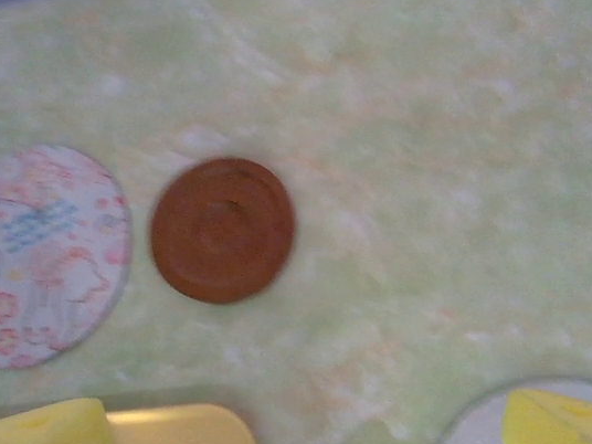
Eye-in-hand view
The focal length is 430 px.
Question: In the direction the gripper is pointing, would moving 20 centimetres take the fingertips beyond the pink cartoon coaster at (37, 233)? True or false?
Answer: false

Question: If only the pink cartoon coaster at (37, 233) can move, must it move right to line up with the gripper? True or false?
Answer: true

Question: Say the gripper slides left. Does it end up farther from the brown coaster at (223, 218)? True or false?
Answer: false

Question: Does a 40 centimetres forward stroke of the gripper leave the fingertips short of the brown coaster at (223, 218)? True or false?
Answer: false

